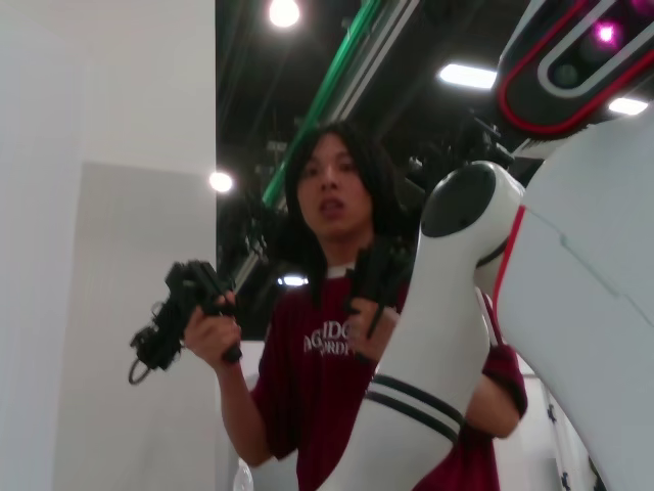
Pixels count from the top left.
1. which is nearer, the spot at (194, 382) or the spot at (198, 128)
the spot at (194, 382)
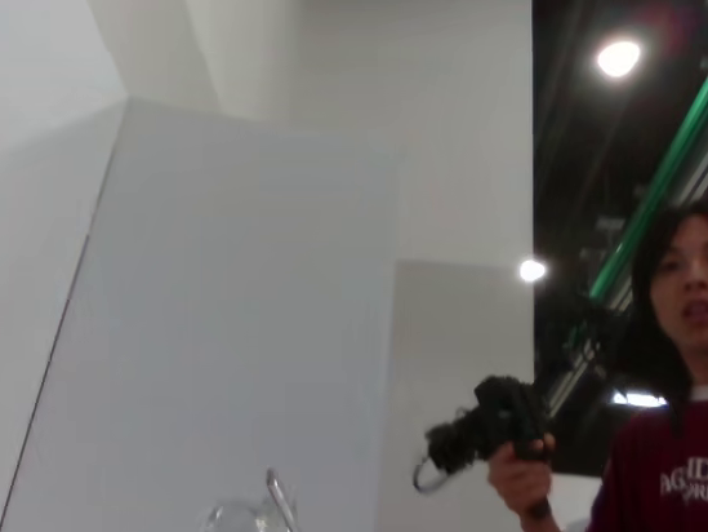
2. which is nearer, the spot at (472, 329) or the spot at (302, 153)
the spot at (302, 153)
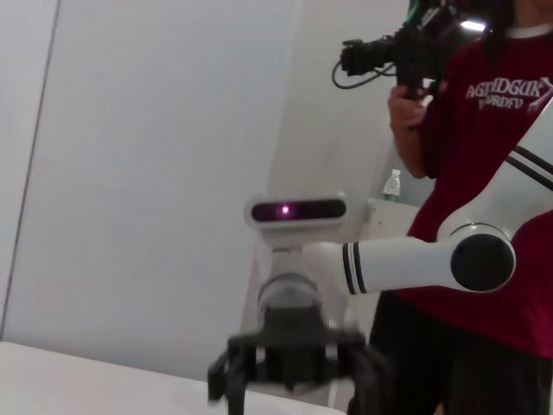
3. which is nearer, the spot at (49, 217) or the spot at (317, 181)
the spot at (49, 217)
